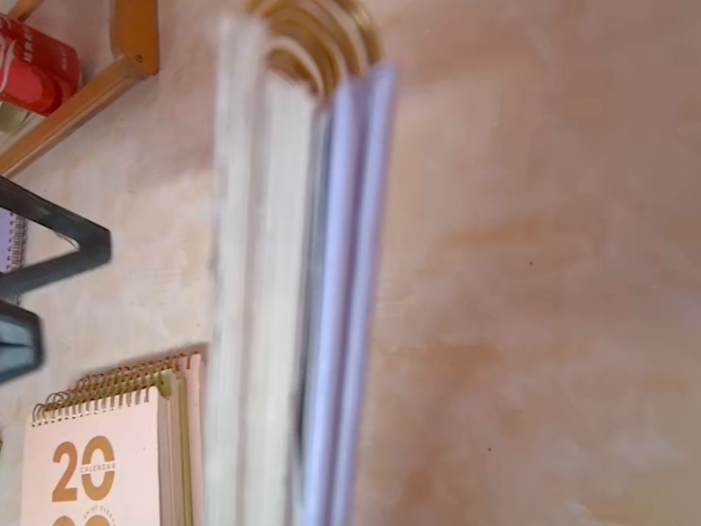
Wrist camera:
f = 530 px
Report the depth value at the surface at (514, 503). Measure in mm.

234

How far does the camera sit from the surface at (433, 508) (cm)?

24.8

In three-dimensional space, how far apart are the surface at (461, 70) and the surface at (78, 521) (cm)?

33.0

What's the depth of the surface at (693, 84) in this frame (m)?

0.242

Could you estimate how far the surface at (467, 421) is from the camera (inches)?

9.8

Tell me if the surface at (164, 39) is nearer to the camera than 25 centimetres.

No

